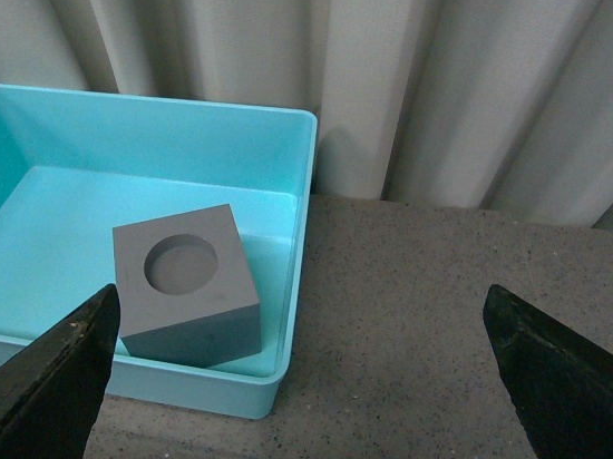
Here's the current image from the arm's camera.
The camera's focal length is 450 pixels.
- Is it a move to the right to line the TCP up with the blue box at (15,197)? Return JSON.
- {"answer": false}
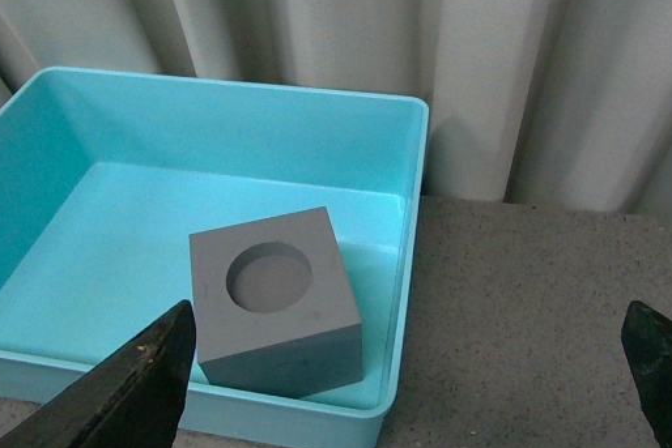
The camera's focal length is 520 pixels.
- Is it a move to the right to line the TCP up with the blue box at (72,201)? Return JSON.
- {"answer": false}
